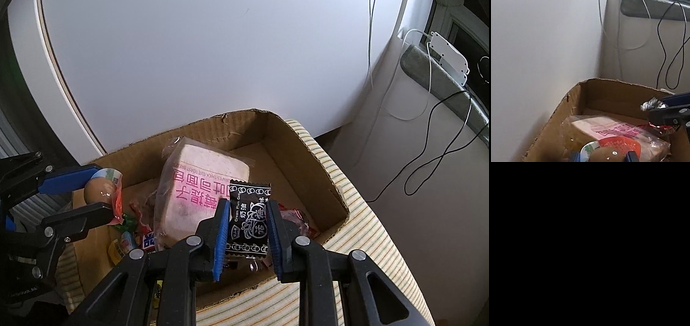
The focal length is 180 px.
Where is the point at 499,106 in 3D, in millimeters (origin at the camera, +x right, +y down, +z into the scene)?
(-94, 23, 169)

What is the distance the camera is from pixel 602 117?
9.50 inches

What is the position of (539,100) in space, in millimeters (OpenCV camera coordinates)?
(-75, 28, 260)

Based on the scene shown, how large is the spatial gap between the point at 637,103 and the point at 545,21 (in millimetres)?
196

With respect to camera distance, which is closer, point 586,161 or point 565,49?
point 586,161

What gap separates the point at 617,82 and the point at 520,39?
170mm

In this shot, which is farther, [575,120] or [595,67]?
[595,67]

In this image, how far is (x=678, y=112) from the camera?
146 millimetres

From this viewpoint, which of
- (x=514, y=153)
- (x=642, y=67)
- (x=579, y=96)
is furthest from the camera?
(x=642, y=67)

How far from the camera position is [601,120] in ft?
0.74

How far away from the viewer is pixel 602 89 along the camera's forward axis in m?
0.31

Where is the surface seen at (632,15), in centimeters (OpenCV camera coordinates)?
(14.3, -23.5, 59.8)

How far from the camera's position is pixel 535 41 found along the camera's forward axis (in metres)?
0.22

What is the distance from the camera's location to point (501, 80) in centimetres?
16.8

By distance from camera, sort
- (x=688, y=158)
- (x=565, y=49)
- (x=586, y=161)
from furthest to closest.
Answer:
(x=565, y=49) > (x=688, y=158) > (x=586, y=161)

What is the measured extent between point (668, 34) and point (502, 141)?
60.7 cm

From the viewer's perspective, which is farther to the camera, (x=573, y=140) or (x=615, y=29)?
(x=615, y=29)

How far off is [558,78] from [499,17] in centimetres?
18.3

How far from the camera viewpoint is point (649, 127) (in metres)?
0.22

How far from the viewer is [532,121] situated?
0.795 feet

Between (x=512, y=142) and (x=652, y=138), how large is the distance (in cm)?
17.0

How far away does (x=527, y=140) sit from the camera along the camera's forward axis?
0.23m

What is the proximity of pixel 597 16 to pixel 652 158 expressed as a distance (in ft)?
1.45
